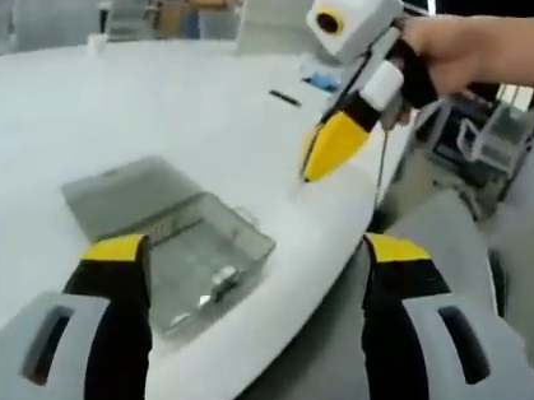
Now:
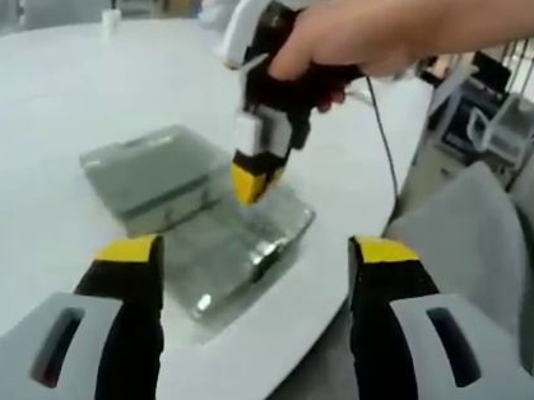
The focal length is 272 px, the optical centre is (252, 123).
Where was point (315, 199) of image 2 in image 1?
[282, 225]
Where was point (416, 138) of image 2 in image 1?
[397, 156]
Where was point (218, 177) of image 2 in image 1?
[187, 207]
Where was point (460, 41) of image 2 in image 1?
moved
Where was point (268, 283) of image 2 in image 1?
[230, 304]
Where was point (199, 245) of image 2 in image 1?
[168, 268]
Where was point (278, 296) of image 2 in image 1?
[239, 316]
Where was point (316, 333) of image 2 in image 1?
[274, 351]
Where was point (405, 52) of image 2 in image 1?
moved
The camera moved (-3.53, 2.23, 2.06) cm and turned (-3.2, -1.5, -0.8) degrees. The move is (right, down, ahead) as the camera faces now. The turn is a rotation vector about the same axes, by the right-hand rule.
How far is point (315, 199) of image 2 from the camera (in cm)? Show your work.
Match in image 1: (282, 225)
Lens distortion: too large to triangulate
Estimated depth ≈ 35.9 cm
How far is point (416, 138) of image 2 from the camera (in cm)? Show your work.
Match in image 1: (397, 156)
Lens distortion: too large to triangulate
Estimated depth ≈ 64.2 cm
